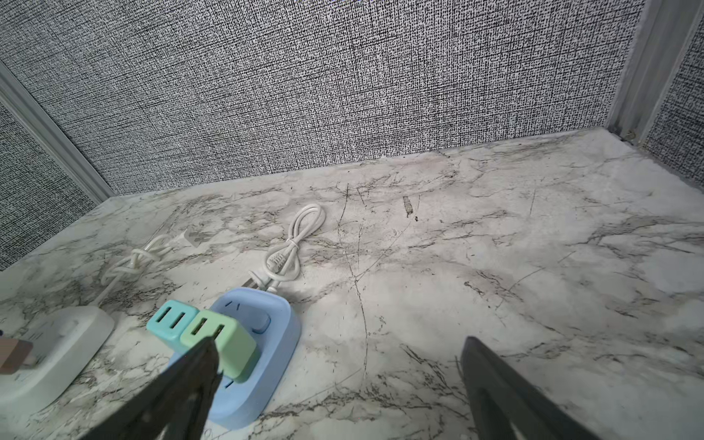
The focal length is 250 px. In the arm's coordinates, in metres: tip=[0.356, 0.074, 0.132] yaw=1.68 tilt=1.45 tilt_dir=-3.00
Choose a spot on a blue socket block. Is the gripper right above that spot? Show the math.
Blue socket block: at (169, 321)
Spot straight below the gripper: below the picture
Offset right in the picture ≈ -0.149 m
Offset up in the picture ≈ 0.067 m
Picture right, in the arm's axes = (cos(yaw), sin(yaw)) = (cos(1.68), sin(1.68)) = (-0.109, 0.994)
Picture up, in the arm's axes = (-sin(yaw), cos(yaw)) = (-0.994, -0.109)
Move = offset right · picture right + offset up · picture up = -0.149 · (-0.109, 0.994) + 0.067 · (-0.994, -0.109) = (-0.050, -0.155) m
Target = tip + move = (0.356, 0.074) + (-0.050, -0.155) = (0.306, -0.081) m
Length of the move = √((-0.050)² + (-0.155)²) = 0.163 m
Lined up (within 0.02 m)? 0.163 ≥ 0.02, so no
